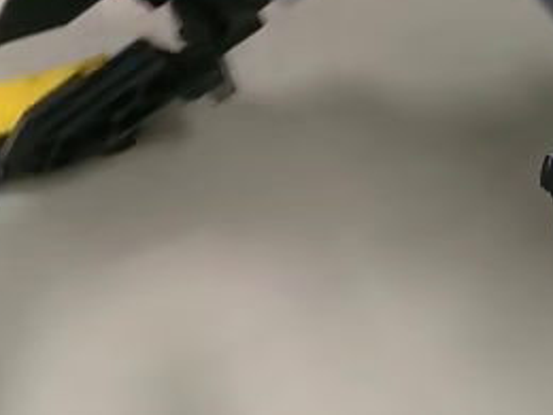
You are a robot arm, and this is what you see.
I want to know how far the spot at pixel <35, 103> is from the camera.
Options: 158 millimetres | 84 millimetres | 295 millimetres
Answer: 295 millimetres
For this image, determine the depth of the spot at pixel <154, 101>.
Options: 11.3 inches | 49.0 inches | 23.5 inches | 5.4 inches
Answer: 11.3 inches
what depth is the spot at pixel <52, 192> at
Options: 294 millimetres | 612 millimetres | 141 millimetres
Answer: 294 millimetres
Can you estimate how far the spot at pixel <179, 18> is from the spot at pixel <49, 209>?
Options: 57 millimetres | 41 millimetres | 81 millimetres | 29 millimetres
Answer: 81 millimetres
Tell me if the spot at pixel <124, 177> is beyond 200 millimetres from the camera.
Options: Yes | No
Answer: Yes
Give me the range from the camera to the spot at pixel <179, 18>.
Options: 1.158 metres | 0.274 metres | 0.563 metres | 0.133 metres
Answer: 0.274 metres
